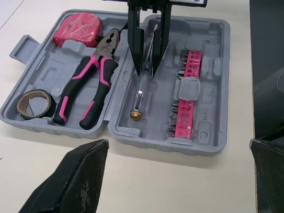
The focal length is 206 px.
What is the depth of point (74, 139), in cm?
22.3
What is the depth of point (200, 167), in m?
0.204
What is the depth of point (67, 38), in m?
0.280
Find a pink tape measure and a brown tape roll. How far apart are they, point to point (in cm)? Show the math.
Pink tape measure: at (76, 30), depth ~ 28.3 cm
Brown tape roll: at (35, 93), depth ~ 24.4 cm
Difference across the image ~ 9.9 cm
Depth difference = 28.3 - 24.4 = 3.9 cm
Distance = sqrt(difference across the image**2 + depth difference**2) = sqrt(9.9**2 + 3.9**2) = 10.6 cm
